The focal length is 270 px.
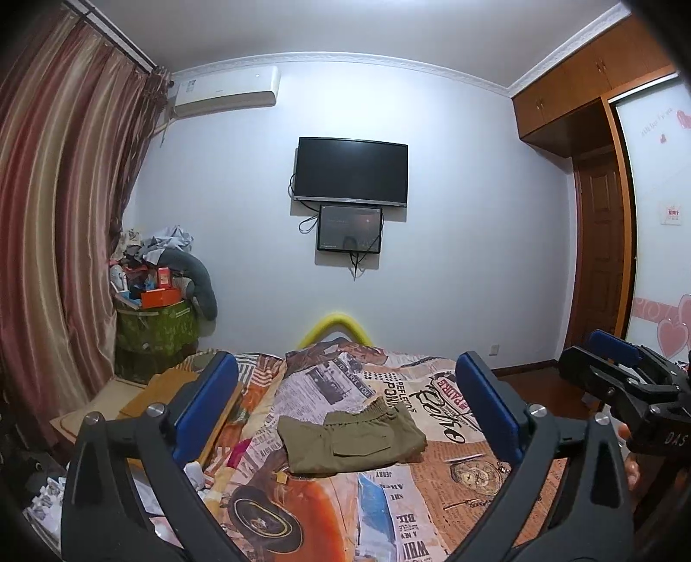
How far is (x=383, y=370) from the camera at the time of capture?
895mm

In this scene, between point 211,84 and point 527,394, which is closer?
point 211,84

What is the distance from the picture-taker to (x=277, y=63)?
1.52 m

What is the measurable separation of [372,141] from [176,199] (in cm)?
144.8

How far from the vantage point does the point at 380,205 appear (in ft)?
5.41

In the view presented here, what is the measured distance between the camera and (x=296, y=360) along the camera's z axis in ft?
3.15

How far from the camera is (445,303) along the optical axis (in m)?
1.80

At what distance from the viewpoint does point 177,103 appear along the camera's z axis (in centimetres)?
138.2

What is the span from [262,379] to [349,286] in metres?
0.89

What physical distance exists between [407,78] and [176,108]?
1820mm

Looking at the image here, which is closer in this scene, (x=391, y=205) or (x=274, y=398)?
(x=274, y=398)

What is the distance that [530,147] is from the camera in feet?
5.64

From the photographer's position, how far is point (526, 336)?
6.222ft

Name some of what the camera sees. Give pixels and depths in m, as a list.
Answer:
- pants (352, 441): 0.485 m
- bed (454, 489): 0.338 m
- smaller screen (350, 229): 1.626 m
- black TV (351, 171): 1.593 m

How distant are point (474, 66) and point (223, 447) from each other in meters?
2.73

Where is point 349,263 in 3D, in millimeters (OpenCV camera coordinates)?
(16, -102, 1724)

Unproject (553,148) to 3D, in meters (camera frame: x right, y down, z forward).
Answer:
(1.867, -1.178, 1.639)

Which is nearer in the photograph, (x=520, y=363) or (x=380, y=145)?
(x=380, y=145)
